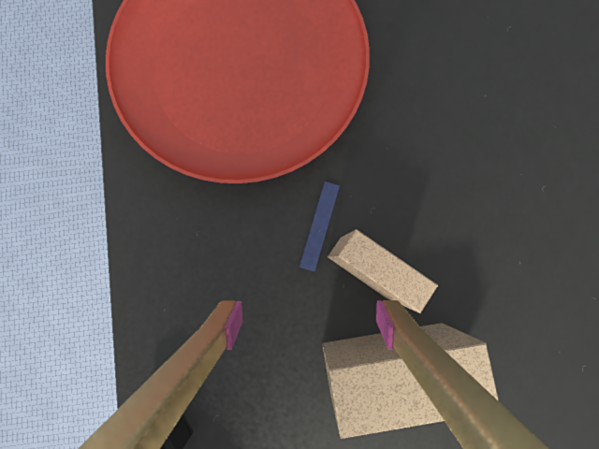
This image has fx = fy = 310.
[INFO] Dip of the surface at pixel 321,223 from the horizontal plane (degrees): 0 degrees
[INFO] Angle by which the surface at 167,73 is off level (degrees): 0 degrees
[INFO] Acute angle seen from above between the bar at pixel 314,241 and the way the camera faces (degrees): 18 degrees
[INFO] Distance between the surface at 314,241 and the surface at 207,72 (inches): 7.3 inches
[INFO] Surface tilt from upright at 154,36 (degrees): 65 degrees
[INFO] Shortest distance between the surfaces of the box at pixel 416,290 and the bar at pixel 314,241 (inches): 0.3 inches
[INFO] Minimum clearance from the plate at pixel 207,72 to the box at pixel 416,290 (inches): 2.7 inches
